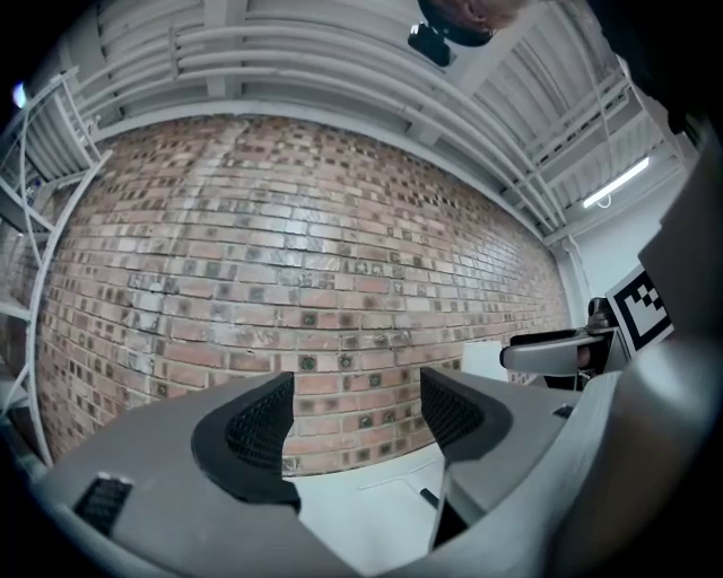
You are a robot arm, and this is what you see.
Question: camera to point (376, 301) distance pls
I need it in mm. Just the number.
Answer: 557

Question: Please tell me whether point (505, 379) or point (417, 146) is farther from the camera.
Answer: point (417, 146)

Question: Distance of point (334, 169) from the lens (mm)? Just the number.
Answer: 686

